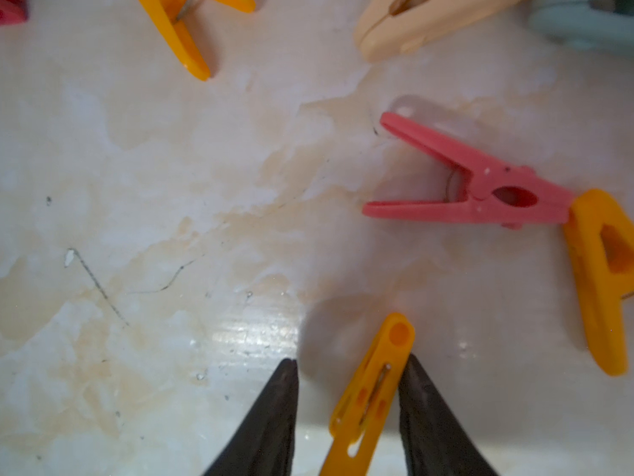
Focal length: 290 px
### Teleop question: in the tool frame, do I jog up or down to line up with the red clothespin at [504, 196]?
up

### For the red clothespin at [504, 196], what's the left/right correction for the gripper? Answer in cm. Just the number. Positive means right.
4.5

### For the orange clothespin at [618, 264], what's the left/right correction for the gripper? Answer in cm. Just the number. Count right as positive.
7.9

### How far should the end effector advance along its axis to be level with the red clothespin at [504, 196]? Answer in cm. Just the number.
1.6

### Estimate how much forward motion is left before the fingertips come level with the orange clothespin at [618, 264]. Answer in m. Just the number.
0.008

